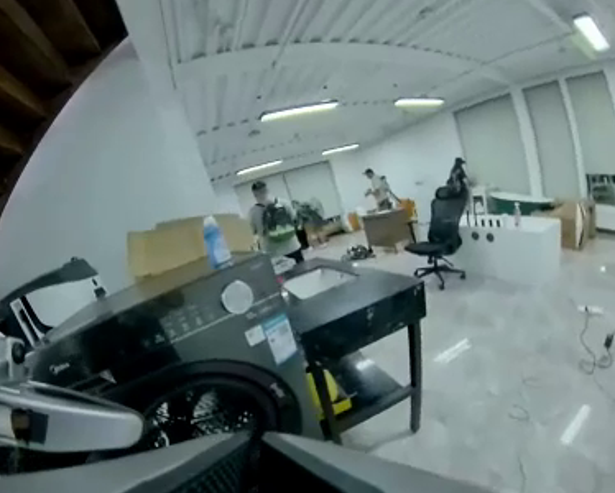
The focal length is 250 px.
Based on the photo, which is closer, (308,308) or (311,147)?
(308,308)

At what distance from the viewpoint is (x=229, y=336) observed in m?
0.449

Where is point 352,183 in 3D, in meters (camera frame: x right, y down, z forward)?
(1.040, -1.460, 5.884)

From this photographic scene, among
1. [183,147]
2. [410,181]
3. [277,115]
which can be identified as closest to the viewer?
[183,147]

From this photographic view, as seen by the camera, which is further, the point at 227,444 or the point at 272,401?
the point at 272,401

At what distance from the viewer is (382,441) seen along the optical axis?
1032mm

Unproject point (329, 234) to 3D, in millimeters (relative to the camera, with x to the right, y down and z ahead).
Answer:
(484, -273, 5555)

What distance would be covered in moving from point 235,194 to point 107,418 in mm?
5397

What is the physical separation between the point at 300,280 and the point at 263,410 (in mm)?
903

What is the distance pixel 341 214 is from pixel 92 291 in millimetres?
5350

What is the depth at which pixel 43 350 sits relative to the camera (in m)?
0.268

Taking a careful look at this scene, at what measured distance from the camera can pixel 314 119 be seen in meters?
4.555

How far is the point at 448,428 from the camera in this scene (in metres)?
1.024

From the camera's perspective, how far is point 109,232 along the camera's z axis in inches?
49.36

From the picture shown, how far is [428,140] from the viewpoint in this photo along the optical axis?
17.479 ft

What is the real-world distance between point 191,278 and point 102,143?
1.487 metres

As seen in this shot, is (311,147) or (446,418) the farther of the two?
(311,147)

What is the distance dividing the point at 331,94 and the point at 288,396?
4331 millimetres

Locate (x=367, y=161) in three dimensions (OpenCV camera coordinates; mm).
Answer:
(1422, -2009, 6009)

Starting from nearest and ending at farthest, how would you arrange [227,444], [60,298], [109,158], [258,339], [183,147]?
[227,444] < [258,339] < [60,298] < [109,158] < [183,147]

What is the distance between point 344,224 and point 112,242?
193.77 inches

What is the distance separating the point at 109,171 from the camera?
4.139 feet

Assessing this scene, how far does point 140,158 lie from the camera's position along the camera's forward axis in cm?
136.4
